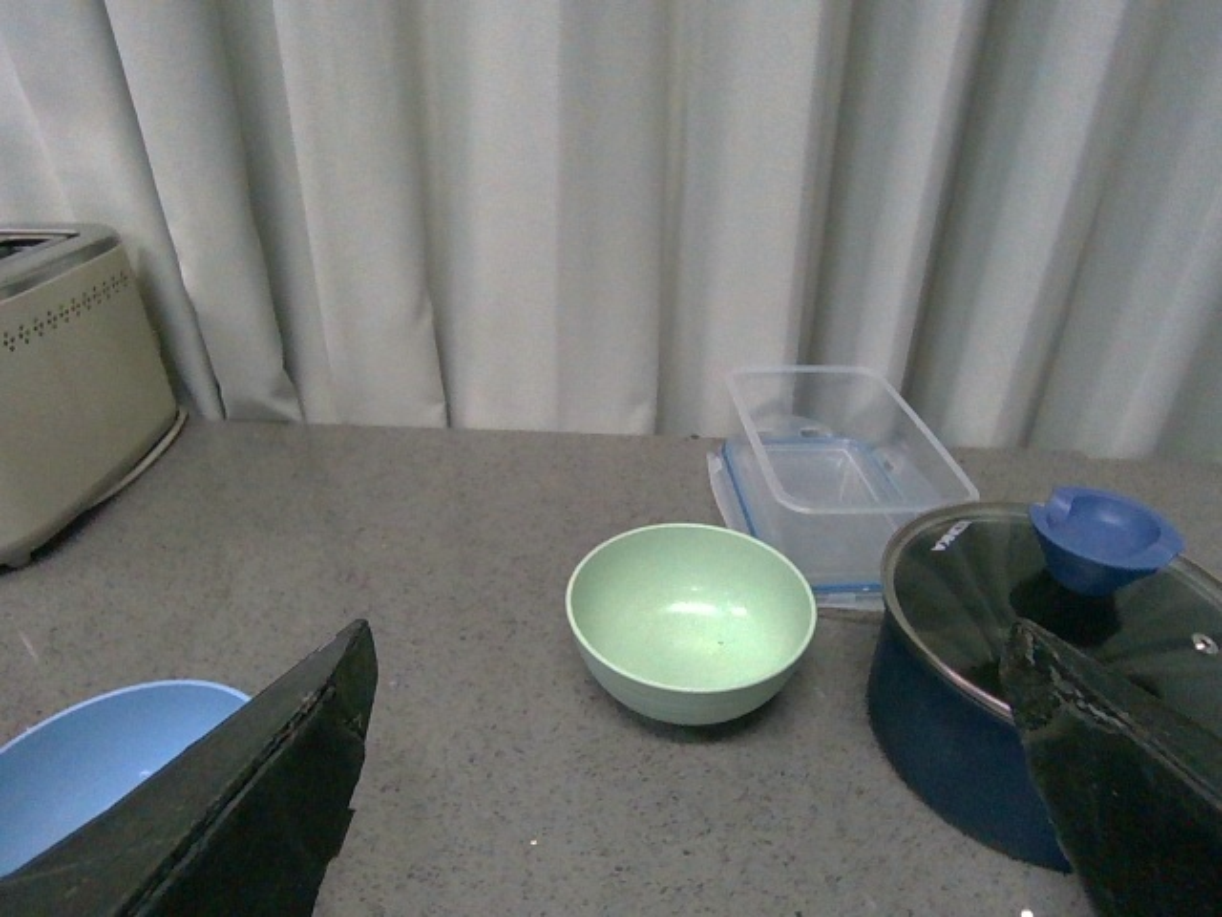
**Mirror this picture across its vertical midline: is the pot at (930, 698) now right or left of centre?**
left

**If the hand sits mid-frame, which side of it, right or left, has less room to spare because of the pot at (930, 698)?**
right

